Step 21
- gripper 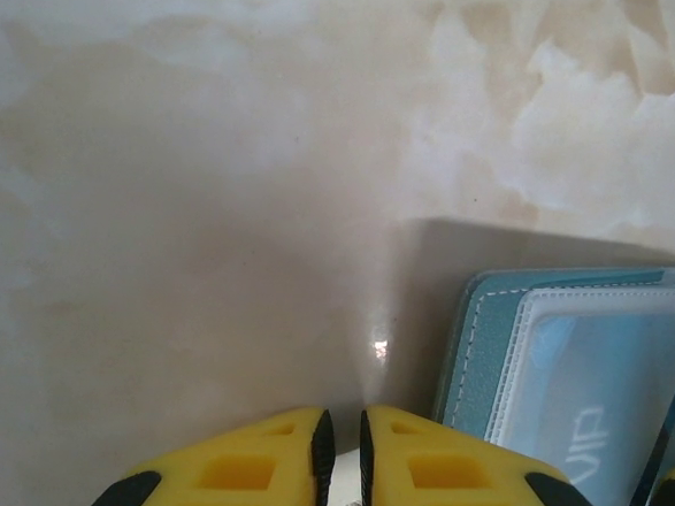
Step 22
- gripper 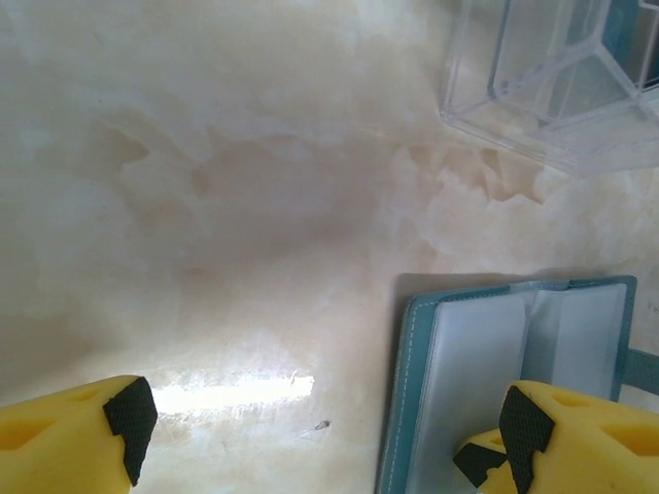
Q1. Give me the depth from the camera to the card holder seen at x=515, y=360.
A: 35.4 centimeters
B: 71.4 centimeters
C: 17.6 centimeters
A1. C

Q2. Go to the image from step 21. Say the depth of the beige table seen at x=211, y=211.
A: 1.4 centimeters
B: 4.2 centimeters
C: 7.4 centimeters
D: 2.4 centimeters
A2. C

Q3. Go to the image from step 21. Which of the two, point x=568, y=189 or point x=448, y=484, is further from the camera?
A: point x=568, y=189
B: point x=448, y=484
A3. A

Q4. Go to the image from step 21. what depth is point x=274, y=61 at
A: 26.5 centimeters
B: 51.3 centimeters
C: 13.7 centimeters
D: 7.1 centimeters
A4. D

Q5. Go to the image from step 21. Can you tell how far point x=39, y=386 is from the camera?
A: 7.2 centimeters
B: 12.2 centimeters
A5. A

